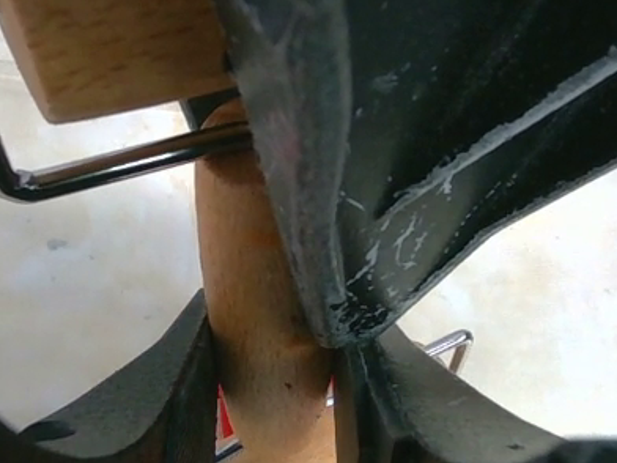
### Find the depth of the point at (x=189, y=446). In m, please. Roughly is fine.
0.07 m

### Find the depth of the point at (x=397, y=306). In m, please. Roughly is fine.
0.10 m

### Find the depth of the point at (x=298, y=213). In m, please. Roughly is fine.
0.07 m

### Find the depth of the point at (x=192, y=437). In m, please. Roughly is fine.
0.07 m

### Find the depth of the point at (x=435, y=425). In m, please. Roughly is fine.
0.08 m

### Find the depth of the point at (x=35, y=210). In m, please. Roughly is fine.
0.21 m

